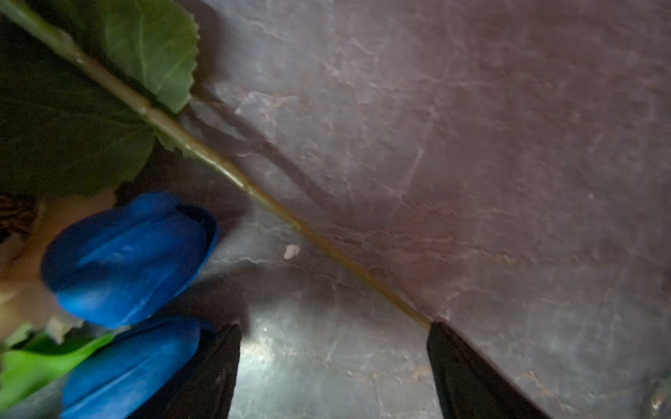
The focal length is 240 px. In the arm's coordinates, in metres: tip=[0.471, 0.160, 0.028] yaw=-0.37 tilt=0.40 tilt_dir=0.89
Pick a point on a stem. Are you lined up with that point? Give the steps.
Stem: pixel (182, 137)
Going straight down, the gripper lands at: (328, 320)
Error right in the image ≈ -0.052 m
Error up in the image ≈ 0.072 m
Image right, in the arm's axes = (cos(yaw), sin(yaw)) = (cos(-0.37), sin(-0.37)) = (0.932, -0.362)
Image up, in the arm's axes = (-sin(yaw), cos(yaw)) = (0.362, 0.932)
Move = error right * image right + error up * image up = -0.052 * (0.932, -0.362) + 0.072 * (0.362, 0.932) = (-0.022, 0.086) m
Target = tip + move = (0.471, 0.160) + (-0.022, 0.086) = (0.449, 0.246) m
Distance to move = sqrt((-0.022)^2 + 0.086^2) = 0.089 m
Lined up (within 0.02 m)? 0.089 >= 0.02, so no
